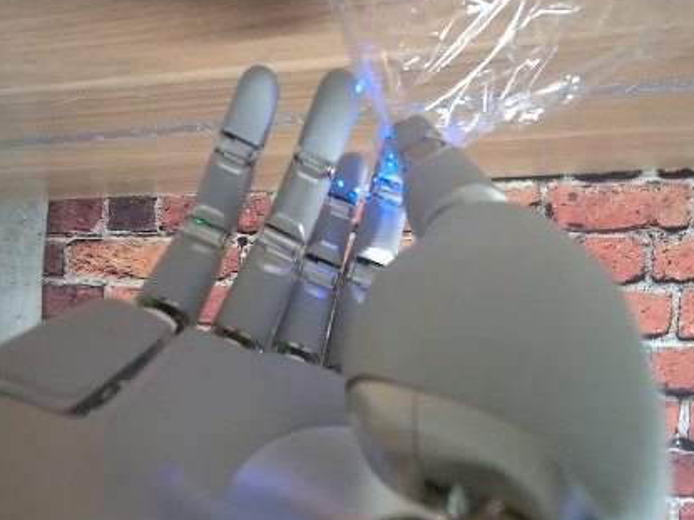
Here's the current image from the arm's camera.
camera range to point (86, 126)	12 inches
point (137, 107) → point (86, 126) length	3 inches
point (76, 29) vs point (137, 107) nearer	point (76, 29)
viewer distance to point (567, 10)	7 inches
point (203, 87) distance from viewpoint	10 inches
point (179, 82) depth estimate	10 inches
